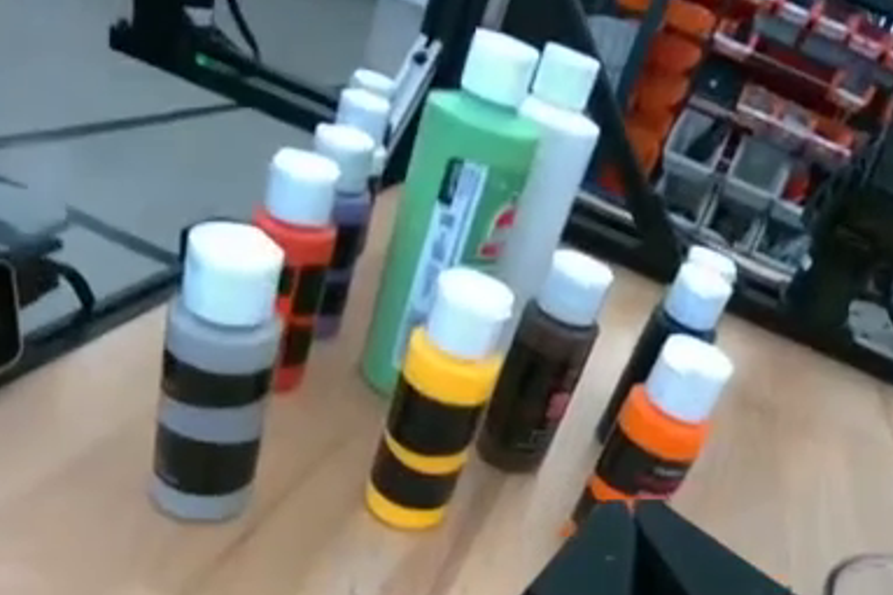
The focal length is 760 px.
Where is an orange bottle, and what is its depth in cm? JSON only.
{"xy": [294, 218], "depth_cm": 29.4}
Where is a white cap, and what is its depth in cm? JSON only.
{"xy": [231, 267], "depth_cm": 21.6}
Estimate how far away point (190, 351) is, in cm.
22.5
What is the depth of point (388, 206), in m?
0.555
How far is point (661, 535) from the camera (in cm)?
9.1
